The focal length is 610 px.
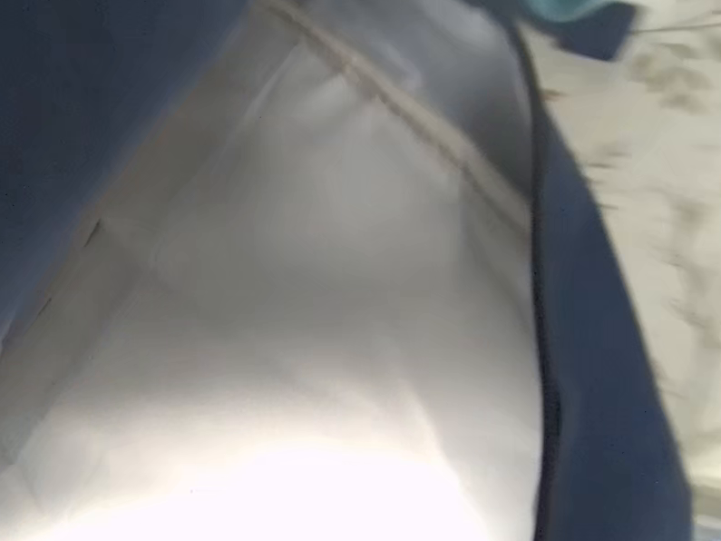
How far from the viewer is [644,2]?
0.24m

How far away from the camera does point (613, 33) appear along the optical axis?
239 mm

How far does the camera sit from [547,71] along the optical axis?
0.24 m

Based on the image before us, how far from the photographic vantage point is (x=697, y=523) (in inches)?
8.09

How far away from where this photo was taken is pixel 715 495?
8.13 inches

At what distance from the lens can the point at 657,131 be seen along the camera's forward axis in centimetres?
23.2

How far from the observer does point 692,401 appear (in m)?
0.21
